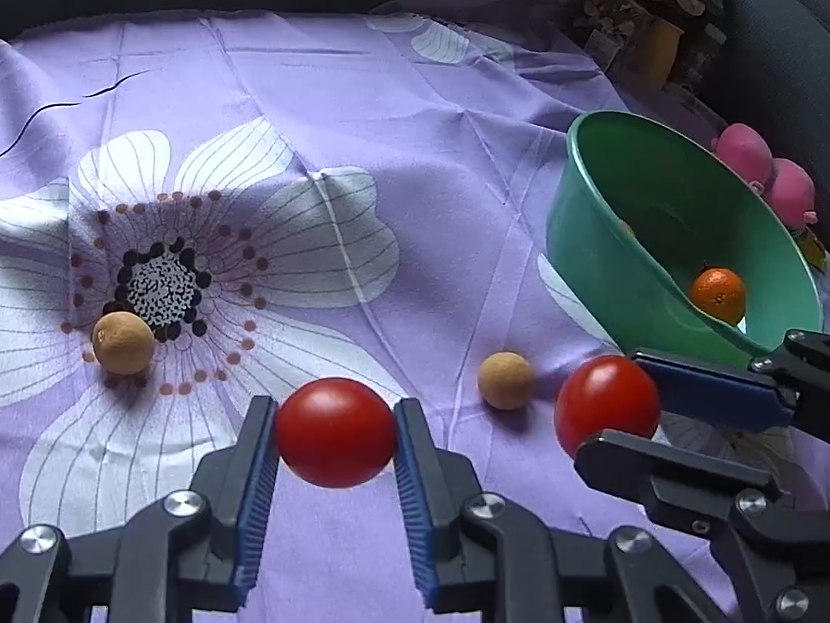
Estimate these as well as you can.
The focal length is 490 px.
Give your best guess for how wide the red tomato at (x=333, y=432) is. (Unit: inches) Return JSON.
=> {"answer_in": 1.0}
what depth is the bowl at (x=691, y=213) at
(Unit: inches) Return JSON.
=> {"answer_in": 12.1}
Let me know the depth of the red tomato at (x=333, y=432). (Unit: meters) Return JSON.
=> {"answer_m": 0.103}
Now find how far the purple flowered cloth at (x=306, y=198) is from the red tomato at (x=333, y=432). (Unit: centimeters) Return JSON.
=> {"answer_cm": 16.1}
